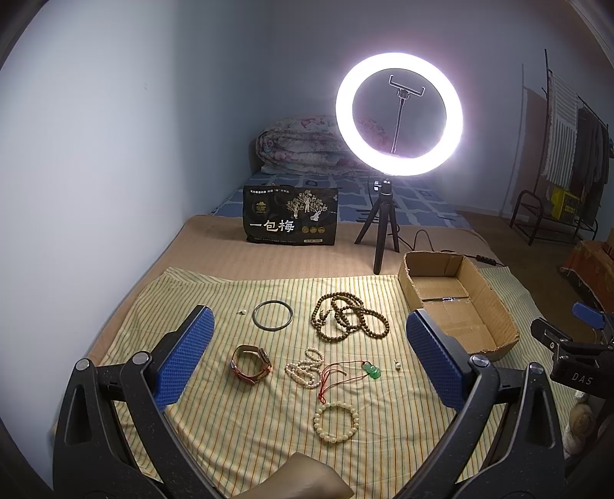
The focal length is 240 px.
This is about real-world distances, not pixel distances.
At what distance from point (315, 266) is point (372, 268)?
0.131m

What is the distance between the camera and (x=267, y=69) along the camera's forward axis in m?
1.226

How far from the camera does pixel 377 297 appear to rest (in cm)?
44.0

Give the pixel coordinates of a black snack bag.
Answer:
(291, 215)

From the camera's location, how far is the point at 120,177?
36.7 centimetres

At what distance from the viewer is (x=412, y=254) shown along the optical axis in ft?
1.519

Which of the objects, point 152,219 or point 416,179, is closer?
point 152,219

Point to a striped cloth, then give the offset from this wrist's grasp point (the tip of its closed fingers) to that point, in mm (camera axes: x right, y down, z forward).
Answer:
(238,430), offset (-88, 203, 89)

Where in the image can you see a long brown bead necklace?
[349,317]

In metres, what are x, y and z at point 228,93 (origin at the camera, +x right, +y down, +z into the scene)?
(-0.330, -0.617, 0.797)

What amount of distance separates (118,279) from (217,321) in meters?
0.256

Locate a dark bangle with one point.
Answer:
[273,316]

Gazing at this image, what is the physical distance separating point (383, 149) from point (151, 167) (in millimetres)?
541

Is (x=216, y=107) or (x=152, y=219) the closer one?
(x=152, y=219)

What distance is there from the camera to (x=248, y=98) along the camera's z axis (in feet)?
3.337

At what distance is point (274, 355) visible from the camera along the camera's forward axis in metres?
0.328

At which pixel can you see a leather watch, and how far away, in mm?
[251,364], 311 mm

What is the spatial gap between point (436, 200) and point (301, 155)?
2.393 feet

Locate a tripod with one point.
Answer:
[399,115]

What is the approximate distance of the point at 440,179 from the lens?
168.6cm

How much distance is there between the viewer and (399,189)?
1118 mm

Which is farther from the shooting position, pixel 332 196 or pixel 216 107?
pixel 216 107

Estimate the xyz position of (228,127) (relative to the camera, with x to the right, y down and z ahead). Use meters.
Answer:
(-0.334, -0.485, 0.876)
